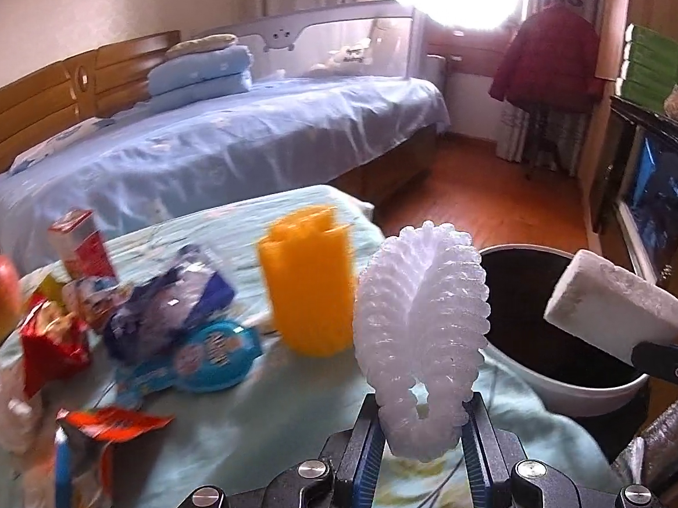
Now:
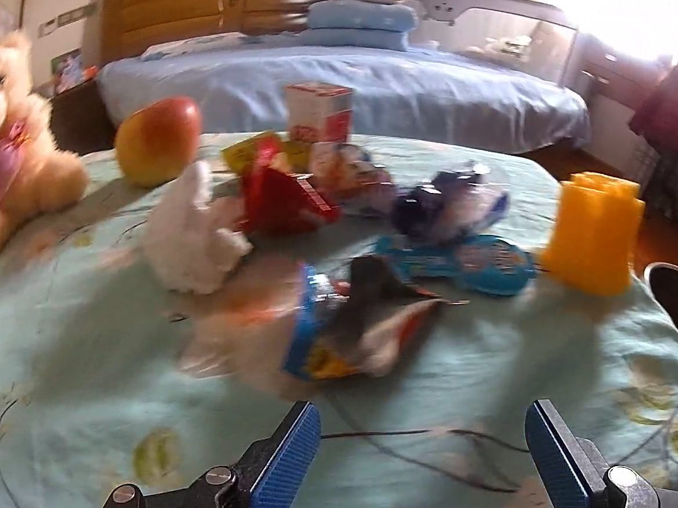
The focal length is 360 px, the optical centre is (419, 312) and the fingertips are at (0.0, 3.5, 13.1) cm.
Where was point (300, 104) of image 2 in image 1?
[57, 242]
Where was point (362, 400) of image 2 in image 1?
out of view
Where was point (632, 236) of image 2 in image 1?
[342, 271]
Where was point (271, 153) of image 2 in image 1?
[39, 307]
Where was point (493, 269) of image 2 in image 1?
[208, 365]
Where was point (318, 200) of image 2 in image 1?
[66, 347]
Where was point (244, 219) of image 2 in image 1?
[24, 384]
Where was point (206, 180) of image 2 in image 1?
out of view
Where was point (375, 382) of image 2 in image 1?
out of view
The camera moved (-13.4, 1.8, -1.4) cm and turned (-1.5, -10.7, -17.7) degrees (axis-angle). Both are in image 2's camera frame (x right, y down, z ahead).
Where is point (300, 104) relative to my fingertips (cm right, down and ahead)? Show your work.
Same point in image 1: (57, 242)
Lens distortion: too large to triangulate
Estimated depth ≈ 23.6 cm
Right of the camera ≈ -9.3 cm
Down from the camera ≈ -16.2 cm
From the fingertips = (right, down, depth) - fingertips = (-9.3, -16.2, 23.6) - (0.0, 3.5, 13.1) = (-9.3, -19.7, 10.5) cm
Between the fingers? no
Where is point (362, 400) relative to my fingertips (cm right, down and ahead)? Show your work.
Same point in image 1: out of view, so can't triangulate
Estimated depth ≈ 15.0 cm
Right of the camera = (x - centre x) * depth / focal length = (362 - 419) * 15.0 / 360 = -2.4 cm
Down from the camera = (y - centre y) * depth / focal length = (400 - 312) * 15.0 / 360 = 3.7 cm
From the fingertips = (right, down, depth) - fingertips = (-2.4, 3.7, 15.0) - (0.0, 3.5, 13.1) = (-2.4, 0.2, 1.9) cm
Between the fingers? no
